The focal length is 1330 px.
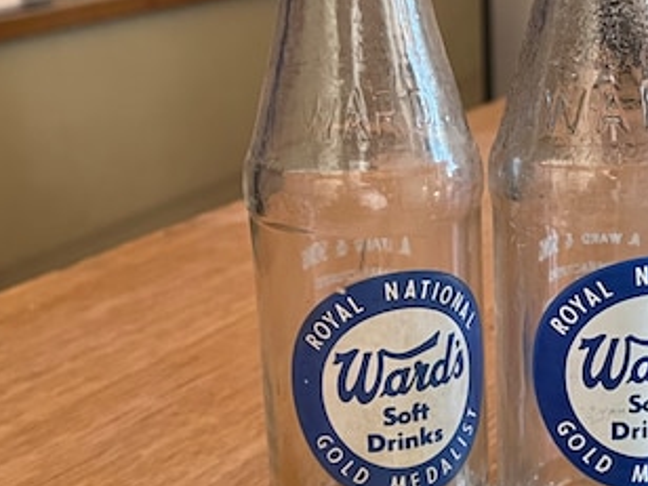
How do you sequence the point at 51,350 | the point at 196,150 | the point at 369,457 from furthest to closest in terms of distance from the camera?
the point at 196,150 → the point at 51,350 → the point at 369,457

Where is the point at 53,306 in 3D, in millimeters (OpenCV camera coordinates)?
(-135, 31, 690)

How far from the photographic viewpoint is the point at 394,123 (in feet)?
1.33

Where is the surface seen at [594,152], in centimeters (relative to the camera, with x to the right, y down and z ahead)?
(8, -3, 39)

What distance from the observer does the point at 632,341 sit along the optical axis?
1.20 ft

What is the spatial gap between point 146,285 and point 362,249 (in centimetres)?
33

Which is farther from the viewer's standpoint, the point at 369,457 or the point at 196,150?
the point at 196,150

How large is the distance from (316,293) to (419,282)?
0.04 meters

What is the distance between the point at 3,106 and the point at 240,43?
0.35 m

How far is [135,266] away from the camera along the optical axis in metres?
0.74

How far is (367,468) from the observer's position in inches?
15.4

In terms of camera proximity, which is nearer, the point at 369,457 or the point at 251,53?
the point at 369,457

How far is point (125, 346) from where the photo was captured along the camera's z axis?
63 centimetres

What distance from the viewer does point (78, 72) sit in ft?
4.75

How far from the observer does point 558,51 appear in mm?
393

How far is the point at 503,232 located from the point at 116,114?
115 centimetres

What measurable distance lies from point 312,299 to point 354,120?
0.18ft

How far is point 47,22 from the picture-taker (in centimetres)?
138

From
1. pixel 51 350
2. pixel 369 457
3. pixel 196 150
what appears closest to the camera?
pixel 369 457

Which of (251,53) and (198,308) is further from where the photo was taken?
(251,53)

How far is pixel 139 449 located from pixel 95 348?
114 millimetres

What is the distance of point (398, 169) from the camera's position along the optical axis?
407mm

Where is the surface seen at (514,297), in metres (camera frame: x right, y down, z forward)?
(0.06, 0.02, 0.40)
